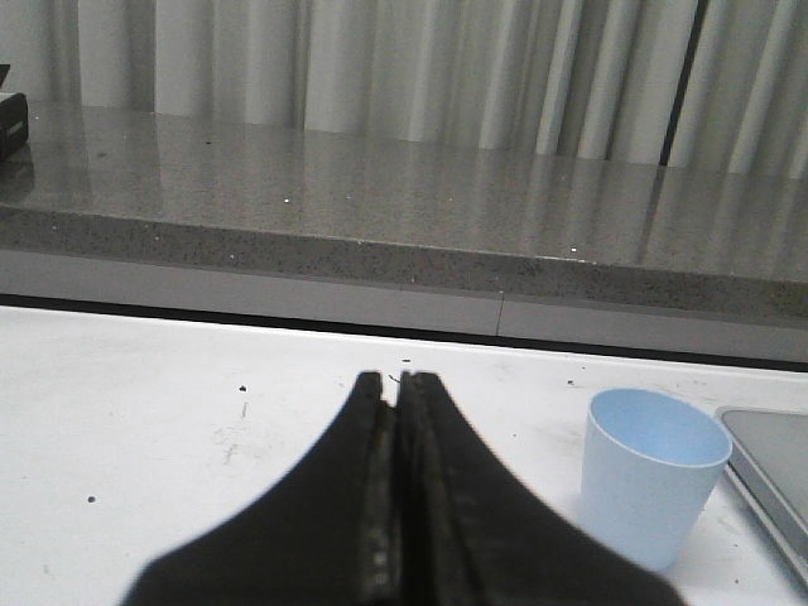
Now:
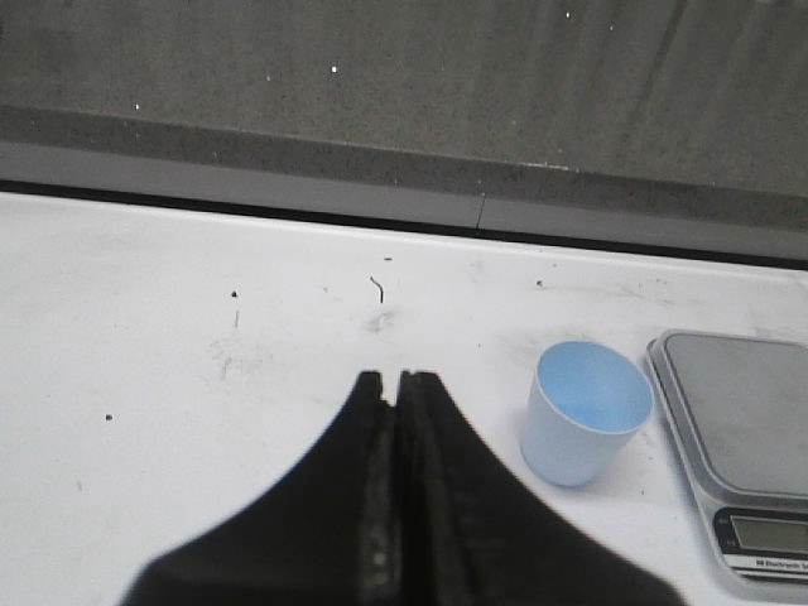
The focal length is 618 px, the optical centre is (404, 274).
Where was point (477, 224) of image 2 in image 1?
[497, 331]
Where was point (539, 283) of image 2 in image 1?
[570, 382]
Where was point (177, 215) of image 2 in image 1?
[186, 324]
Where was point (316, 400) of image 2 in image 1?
hidden
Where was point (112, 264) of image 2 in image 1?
[114, 362]
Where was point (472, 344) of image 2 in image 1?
[507, 433]
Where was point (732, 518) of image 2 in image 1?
out of view
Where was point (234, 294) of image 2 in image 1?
[242, 388]
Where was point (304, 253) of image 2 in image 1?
[318, 354]
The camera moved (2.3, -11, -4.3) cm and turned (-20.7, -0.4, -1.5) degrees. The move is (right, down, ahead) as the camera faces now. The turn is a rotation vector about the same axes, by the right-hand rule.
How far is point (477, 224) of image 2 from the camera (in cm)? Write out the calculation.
Match in image 1: (497, 331)
Lens distortion: small
Corrected for the turn = (497, 331) rotated by (20.7, 0.4, 1.5) degrees = (506, 106)
Parallax in y = 106 - 224 = -118 px
Pixels from centre = 106 - 274 = -168 px
Depth = (focal length * move down - pixels from centre * move ahead) / parallax = (618 * (-11) - (-168) * (-4.3)) / (-118) = (-6798 - 722.4) / (-118) = -7520.4 / (-118) = 63.7 cm
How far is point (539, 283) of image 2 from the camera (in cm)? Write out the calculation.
Match in image 1: (570, 382)
Lens distortion: small
Corrected for the turn = (570, 382) rotated by (20.7, 0.4, 1.5) degrees = (575, 161)
Parallax in y = 161 - 283 = -122 px
Pixels from centre = 161 - 274 = -113 px
Depth = (focal length * move down - pixels from centre * move ahead) / parallax = (618 * (-11) - (-113) * (-4.3)) / (-122) = (-6798 - 485.9) / (-122) = -7283.9 / (-122) = 59.7 cm
